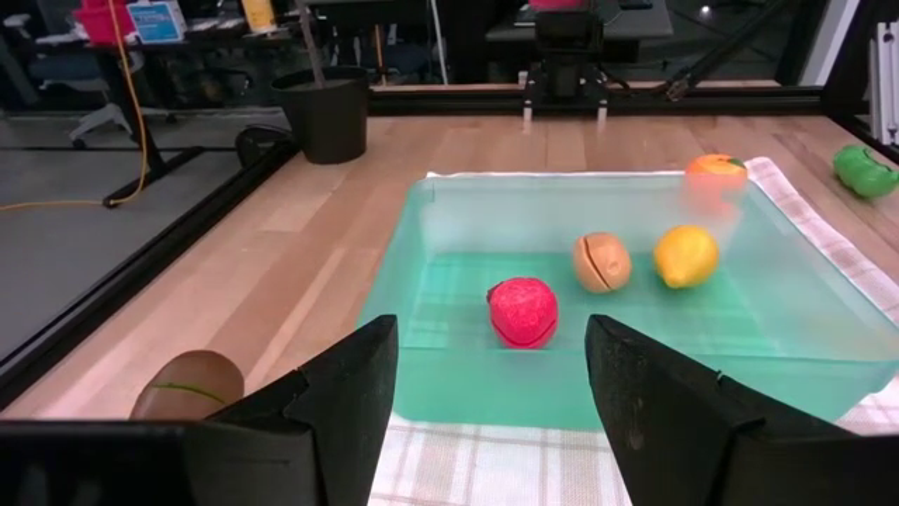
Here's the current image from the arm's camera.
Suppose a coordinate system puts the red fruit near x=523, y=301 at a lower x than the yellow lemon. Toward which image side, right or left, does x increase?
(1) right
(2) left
(1) right
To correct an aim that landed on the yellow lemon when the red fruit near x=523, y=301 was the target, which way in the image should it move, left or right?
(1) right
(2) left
(2) left
